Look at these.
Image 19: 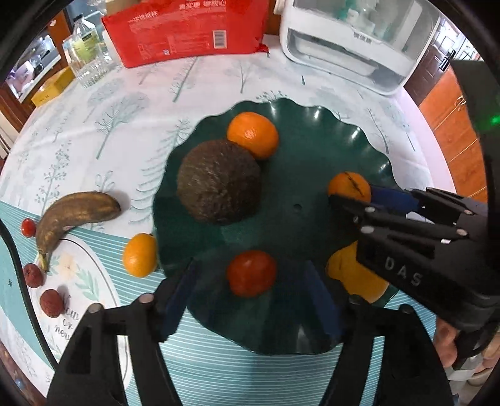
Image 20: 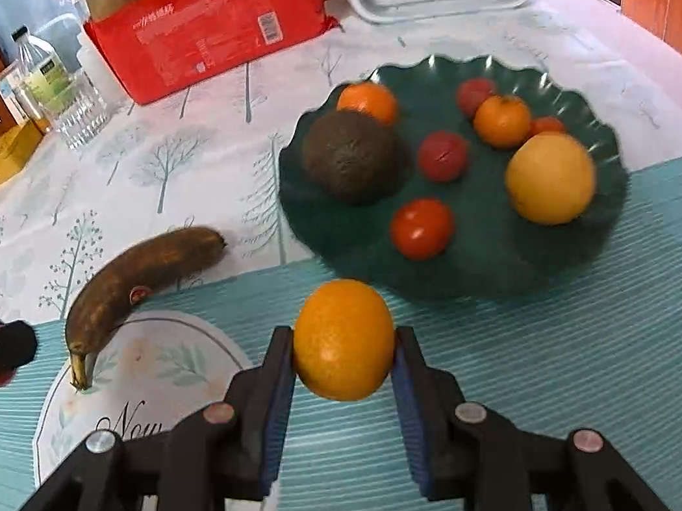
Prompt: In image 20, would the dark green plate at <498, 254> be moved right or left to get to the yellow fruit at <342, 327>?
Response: left

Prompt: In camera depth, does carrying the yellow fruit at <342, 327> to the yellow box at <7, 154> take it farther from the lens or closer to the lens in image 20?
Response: farther

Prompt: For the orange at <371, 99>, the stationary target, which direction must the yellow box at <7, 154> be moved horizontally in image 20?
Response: right

